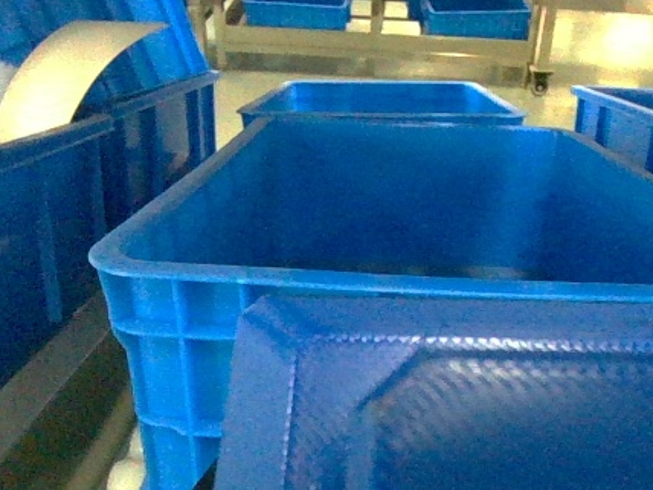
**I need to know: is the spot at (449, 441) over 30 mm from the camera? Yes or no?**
Yes.

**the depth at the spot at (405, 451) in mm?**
About 67 mm.

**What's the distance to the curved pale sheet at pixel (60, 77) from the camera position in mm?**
About 581 mm.

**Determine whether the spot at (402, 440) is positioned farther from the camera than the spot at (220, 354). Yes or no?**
No.

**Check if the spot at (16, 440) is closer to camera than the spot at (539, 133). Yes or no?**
Yes.

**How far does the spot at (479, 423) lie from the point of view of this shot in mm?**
About 70 mm.

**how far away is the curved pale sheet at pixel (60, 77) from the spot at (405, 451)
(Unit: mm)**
About 595 mm.

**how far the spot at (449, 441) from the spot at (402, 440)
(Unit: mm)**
About 5 mm.

